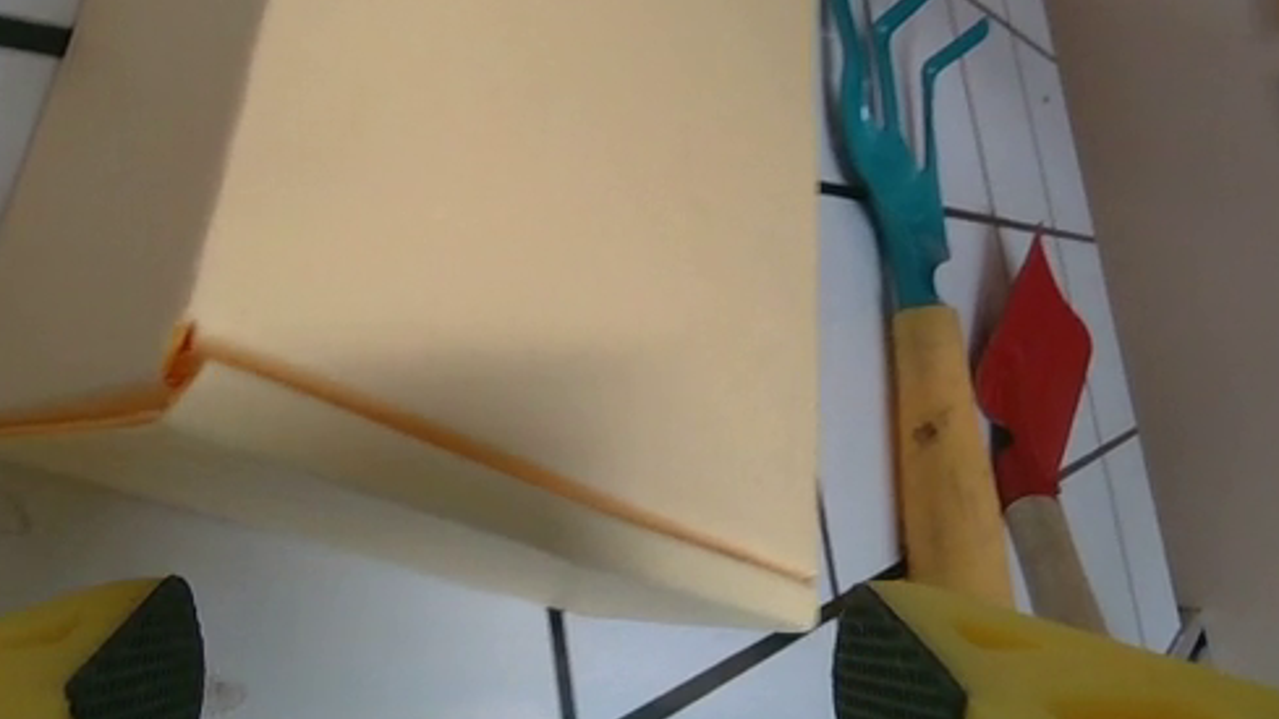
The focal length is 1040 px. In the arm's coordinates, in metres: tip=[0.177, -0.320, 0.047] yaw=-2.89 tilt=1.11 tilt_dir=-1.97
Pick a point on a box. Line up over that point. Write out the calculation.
Box: at (459, 90)
Going straight down, the gripper lands at: (243, 623)
Offset right in the picture: about -0.008 m, after correcting for the viewing angle (in raw pixels, the point is right of the landing spot)
Offset up in the picture: about 0.052 m
Picture right, in the arm's axes = (cos(yaw), sin(yaw)) = (cos(-2.89), sin(-2.89)) = (-0.969, -0.249)
Picture up, in the arm's axes = (-sin(yaw), cos(yaw)) = (0.249, -0.969)
Move = offset right * picture right + offset up * picture up = -0.008 * (-0.969, -0.249) + 0.052 * (0.249, -0.969) = (0.021, -0.048) m
Target = tip + move = (0.177, -0.320) + (0.021, -0.048) = (0.198, -0.368) m
Length of the move = sqrt(0.021^2 + (-0.048)^2) = 0.052 m
Lined up to begin with (within 0.02 m)? 0.052 >= 0.02, so no
